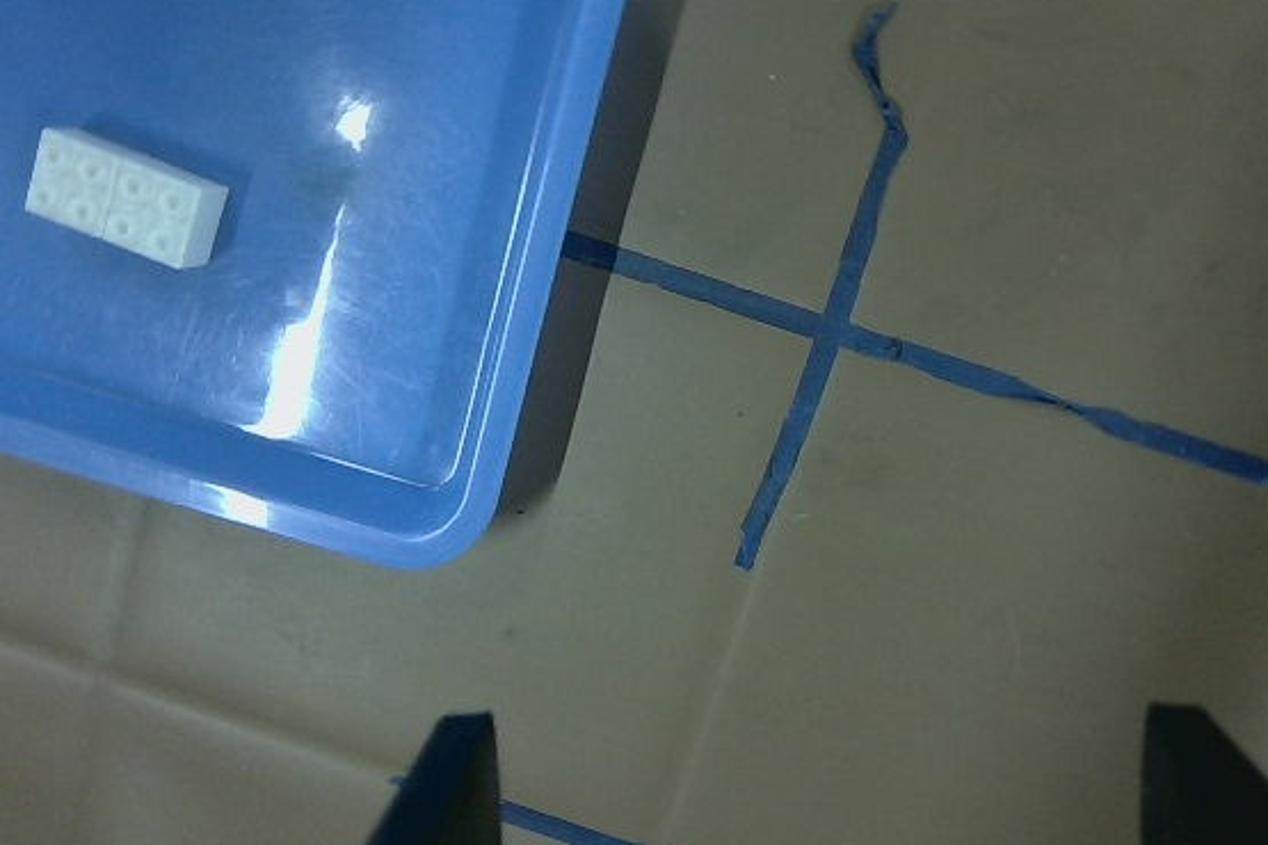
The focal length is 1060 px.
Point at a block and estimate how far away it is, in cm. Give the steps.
Location: (99, 188)
Edges: (109, 241), (141, 156)
Size in pixels = sqrt((141 - 109)**2 + (241 - 156)**2) = 91 px
True size ~ 3.5 cm
Depth = focal length * true size / size in pixels = 1060 * 3.5 / 91 = 40.8 cm
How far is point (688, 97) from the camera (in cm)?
39.1
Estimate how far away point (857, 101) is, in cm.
38.6
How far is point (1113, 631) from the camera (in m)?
0.414
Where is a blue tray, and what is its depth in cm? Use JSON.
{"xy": [343, 7], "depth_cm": 39.6}
